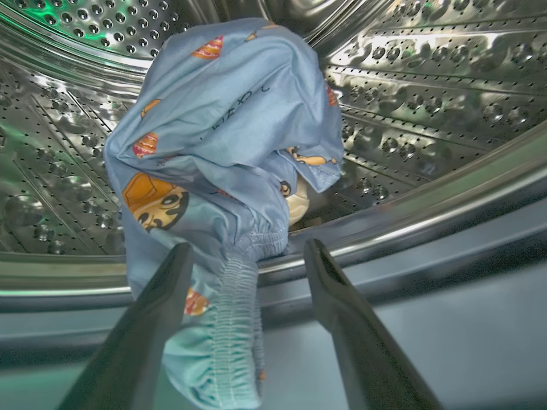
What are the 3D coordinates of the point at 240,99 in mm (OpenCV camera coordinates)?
(-18, -57, 149)

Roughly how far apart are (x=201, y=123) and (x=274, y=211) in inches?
2.48

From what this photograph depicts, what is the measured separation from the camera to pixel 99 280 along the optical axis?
0.481 feet

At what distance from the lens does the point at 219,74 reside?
144 millimetres

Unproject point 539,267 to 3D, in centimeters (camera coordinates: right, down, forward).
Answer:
(10.1, 2.4, 10.8)

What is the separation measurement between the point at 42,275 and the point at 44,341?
37 mm

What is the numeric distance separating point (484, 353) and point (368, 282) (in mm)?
52

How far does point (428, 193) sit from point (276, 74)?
0.103m

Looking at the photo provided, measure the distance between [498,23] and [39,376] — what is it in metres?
0.360

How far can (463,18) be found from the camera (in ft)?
0.762

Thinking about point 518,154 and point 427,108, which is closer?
point 518,154

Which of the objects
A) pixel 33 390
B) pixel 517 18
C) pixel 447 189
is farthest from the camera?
pixel 517 18

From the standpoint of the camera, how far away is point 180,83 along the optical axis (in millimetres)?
151

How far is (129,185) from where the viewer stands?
0.493 ft

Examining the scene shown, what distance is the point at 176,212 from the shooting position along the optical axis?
0.138 m

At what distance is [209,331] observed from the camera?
0.359ft

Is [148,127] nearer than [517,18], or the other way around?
[148,127]

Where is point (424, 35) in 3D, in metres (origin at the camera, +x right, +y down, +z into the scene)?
(0.140, -0.158, 0.257)

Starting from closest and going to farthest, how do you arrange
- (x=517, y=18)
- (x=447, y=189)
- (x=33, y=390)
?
(x=33, y=390), (x=447, y=189), (x=517, y=18)

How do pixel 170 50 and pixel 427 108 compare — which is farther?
pixel 427 108

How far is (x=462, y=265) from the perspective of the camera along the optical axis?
125mm

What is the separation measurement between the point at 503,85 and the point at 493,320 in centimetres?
19.2

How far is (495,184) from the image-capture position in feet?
0.417
